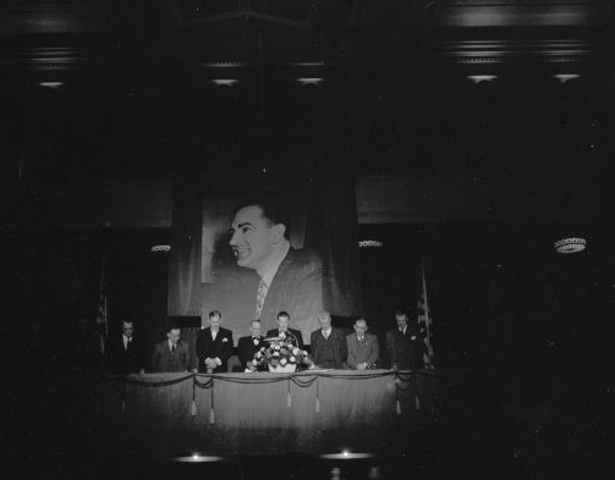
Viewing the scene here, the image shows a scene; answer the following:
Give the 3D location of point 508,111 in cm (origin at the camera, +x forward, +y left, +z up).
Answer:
(966, -289, 185)

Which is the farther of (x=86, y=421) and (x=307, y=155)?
(x=307, y=155)

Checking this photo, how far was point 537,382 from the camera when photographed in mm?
6807

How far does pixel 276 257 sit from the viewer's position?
387 inches

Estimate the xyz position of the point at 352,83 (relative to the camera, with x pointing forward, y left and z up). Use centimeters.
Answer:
(932, -63, 217)

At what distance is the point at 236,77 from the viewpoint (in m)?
9.17

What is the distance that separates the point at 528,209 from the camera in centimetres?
1017

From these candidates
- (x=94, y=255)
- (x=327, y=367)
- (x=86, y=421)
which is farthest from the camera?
(x=94, y=255)

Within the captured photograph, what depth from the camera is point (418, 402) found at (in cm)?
681

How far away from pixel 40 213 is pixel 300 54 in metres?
4.70

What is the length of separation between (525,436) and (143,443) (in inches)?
149

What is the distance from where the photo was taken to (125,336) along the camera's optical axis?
9.68 meters

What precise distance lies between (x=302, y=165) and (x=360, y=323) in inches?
105

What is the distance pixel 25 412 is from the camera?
21.7 ft

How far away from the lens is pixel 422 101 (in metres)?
9.56

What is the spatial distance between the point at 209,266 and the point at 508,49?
507 centimetres

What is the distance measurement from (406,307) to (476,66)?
4630 mm

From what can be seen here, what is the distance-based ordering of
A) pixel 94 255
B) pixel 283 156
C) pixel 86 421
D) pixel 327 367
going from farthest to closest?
pixel 94 255 → pixel 283 156 → pixel 327 367 → pixel 86 421

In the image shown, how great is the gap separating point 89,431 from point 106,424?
0.57ft

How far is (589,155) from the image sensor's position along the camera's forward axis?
975 cm

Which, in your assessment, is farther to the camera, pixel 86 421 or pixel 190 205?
pixel 190 205

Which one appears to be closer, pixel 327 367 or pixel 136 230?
pixel 327 367

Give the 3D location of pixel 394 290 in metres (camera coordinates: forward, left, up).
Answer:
(12.08, -1.57, -0.91)
